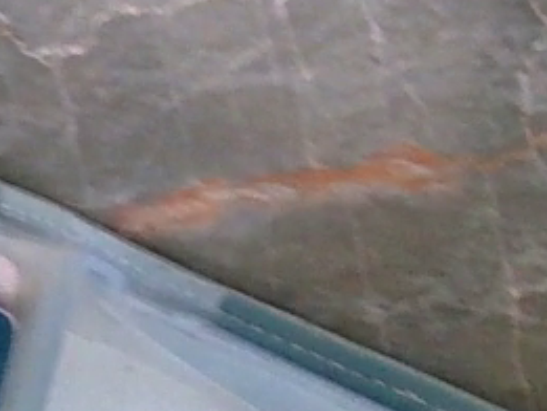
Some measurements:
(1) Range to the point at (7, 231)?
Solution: Looks like 13.1 cm.
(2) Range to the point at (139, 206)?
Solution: Looks like 12.8 cm.
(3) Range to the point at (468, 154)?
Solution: Looks like 10.9 cm.
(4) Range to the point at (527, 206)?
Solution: Looks like 10.8 cm.
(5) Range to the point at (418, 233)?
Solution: Looks like 11.4 cm.
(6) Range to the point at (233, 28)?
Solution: Looks like 11.6 cm.
